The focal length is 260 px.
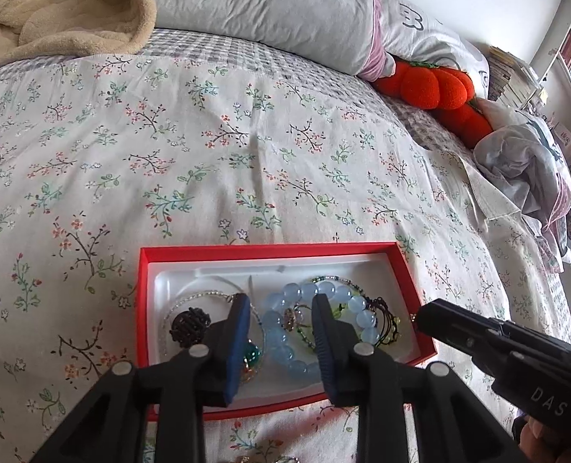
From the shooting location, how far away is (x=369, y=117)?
1.295 ft

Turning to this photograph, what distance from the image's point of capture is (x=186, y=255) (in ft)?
0.455

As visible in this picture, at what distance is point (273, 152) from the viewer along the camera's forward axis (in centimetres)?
30.4

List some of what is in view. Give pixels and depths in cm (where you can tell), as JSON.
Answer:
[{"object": "red box", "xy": [273, 250], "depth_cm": 15.5}, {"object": "light blue bead bracelet", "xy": [285, 351]}, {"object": "beige fleece garment", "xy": [39, 16]}]

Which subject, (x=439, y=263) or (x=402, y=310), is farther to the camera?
(x=439, y=263)

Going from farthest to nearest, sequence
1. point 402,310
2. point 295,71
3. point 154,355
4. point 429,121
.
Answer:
point 429,121 → point 295,71 → point 402,310 → point 154,355

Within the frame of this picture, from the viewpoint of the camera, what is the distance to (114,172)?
8.22 inches

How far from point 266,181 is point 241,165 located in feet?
0.127

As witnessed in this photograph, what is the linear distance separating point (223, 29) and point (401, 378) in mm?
674

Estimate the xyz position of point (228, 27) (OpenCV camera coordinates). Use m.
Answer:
(-0.128, -0.475, 0.449)

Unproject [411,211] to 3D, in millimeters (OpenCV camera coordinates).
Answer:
(180, -30, 338)

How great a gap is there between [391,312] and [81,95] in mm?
452

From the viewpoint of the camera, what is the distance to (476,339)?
0.095m

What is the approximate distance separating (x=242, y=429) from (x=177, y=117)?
13.21 inches

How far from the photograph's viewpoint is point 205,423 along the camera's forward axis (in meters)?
0.123

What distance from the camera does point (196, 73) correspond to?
29.3 cm

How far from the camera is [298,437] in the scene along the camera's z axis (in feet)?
0.426

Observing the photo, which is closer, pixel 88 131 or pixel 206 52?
pixel 88 131
